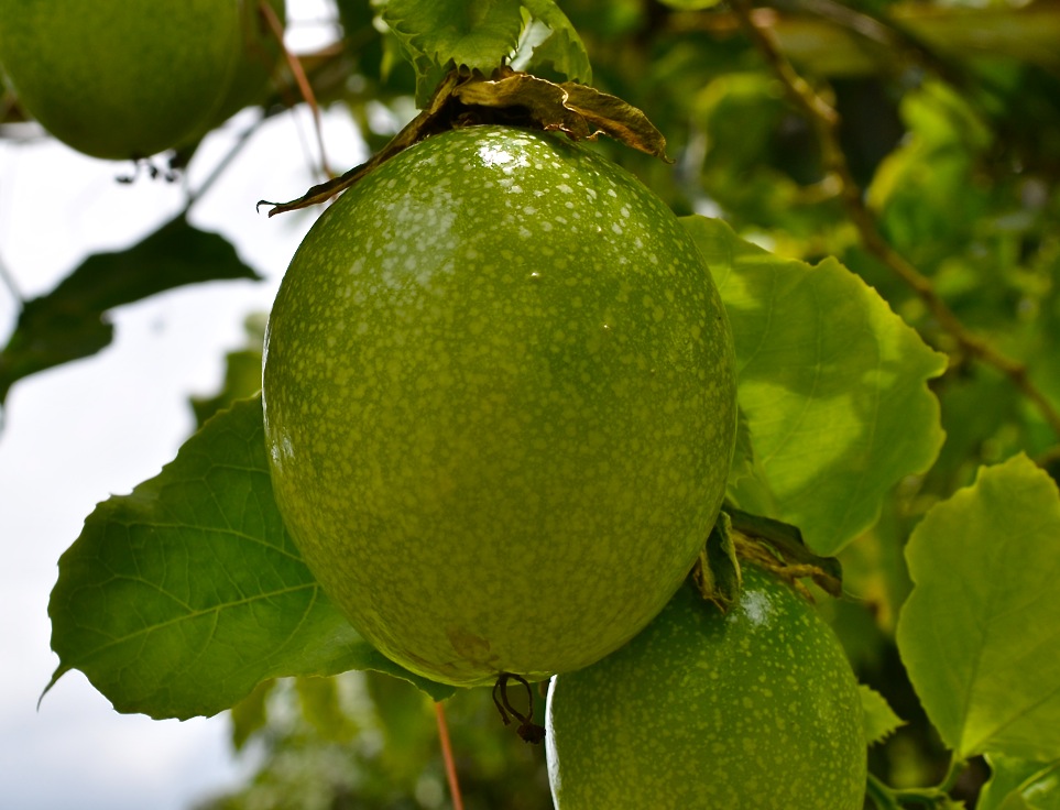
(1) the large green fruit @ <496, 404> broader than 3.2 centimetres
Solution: Yes
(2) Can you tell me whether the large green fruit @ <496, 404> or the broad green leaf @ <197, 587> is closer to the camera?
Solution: The large green fruit
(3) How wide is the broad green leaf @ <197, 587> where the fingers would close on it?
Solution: Approximately 6.6 centimetres
